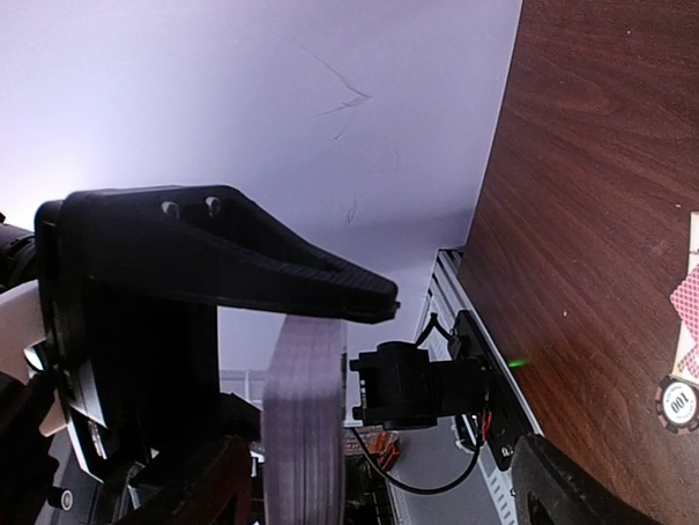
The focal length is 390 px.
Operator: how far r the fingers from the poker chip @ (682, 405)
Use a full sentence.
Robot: The poker chip @ (682, 405) sits 20.2 cm from the gripper's fingertips.
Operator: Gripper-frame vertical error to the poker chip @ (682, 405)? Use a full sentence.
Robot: The TCP, moving up or down in the gripper's frame to center on the poker chip @ (682, 405), needs to go 6.5 cm down.
